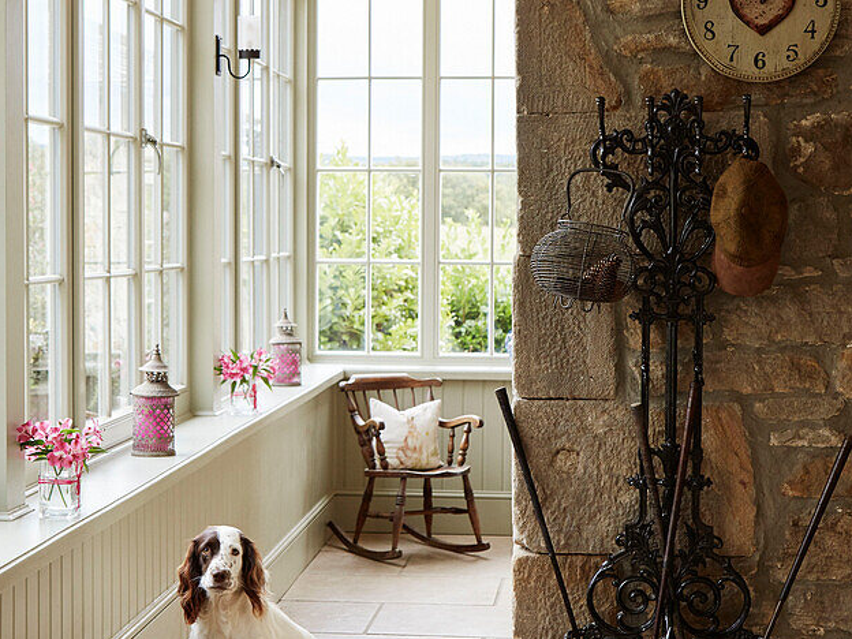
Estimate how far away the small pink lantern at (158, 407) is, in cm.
480.9
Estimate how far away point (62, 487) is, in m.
3.85
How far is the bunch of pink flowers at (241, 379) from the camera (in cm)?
604.7
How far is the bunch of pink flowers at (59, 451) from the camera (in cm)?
383.4
